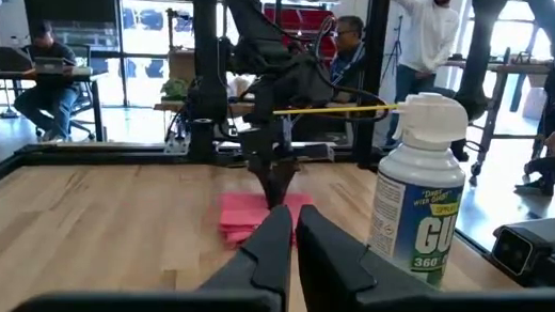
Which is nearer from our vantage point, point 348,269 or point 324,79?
point 348,269

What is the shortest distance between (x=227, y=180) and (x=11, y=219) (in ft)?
1.070

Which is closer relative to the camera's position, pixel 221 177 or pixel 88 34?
pixel 221 177

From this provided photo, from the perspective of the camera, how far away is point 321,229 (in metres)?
0.084

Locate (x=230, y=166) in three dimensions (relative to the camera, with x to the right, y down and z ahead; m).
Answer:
(-0.097, 0.021, 0.698)

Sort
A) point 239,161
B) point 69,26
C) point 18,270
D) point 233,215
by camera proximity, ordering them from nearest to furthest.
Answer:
1. point 18,270
2. point 233,215
3. point 239,161
4. point 69,26

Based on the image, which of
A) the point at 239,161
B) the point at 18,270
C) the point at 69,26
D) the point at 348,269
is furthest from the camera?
the point at 69,26

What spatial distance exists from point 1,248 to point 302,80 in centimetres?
43.0

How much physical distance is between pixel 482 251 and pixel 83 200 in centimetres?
56.5

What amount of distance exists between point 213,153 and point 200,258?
35.2 cm

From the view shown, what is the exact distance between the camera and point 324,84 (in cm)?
51.5

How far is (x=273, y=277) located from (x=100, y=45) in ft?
12.018

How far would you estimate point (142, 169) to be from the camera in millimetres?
657

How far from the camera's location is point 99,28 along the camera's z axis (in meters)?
3.120

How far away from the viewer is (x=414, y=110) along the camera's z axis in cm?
25.5

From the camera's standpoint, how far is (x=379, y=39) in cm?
67.5

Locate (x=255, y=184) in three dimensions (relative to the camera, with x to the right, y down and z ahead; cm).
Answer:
(-4.0, 5.1, 61.8)

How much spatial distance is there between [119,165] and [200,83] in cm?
22.6

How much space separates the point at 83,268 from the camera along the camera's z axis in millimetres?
363

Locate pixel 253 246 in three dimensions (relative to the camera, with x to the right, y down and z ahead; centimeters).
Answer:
(-0.5, 2.0, 7.4)

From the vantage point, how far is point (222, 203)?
53.1cm

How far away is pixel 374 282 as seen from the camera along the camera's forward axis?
0.198 ft

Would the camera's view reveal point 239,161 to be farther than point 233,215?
Yes
